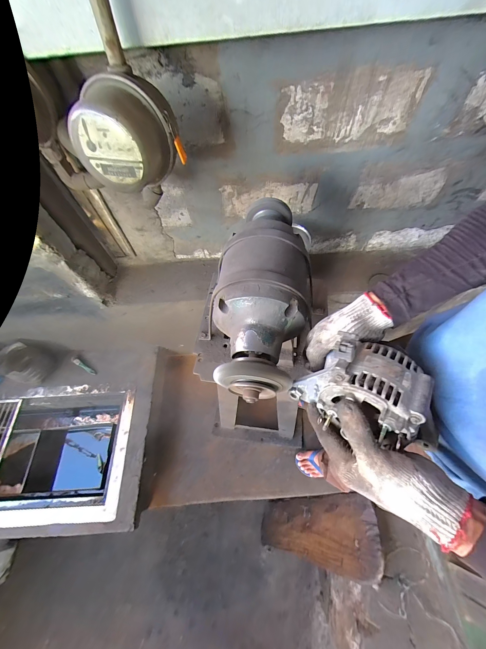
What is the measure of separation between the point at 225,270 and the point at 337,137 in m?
0.55

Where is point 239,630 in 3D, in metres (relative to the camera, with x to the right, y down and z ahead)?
(-0.022, 1.688, 1.357)

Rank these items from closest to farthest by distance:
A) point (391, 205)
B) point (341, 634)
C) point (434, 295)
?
point (434, 295), point (391, 205), point (341, 634)

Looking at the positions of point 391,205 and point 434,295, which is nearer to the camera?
point 434,295

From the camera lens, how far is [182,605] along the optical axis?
149.5cm

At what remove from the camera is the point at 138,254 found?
962mm

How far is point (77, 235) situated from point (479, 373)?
3.425 ft

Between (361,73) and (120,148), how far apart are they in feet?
1.80

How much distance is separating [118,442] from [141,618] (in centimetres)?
127.2

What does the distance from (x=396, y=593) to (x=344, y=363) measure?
123.3cm

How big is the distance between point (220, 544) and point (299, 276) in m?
1.92

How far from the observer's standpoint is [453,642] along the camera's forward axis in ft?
2.77

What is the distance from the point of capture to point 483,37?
1.603 feet

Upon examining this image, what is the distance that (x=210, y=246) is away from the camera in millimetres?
956

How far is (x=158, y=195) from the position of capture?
58.9 cm

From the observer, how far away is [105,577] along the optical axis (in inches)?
59.13

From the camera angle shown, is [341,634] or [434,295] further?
[341,634]

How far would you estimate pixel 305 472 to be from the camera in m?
1.09

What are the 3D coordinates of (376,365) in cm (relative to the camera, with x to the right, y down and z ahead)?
(15.7, 4.8, 28.9)

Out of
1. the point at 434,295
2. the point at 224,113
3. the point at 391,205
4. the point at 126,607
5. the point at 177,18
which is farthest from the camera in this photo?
the point at 126,607

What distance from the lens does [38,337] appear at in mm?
1193

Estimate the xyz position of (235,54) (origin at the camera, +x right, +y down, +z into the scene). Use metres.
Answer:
(-0.016, -0.540, 0.491)

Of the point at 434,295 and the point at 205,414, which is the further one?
the point at 205,414
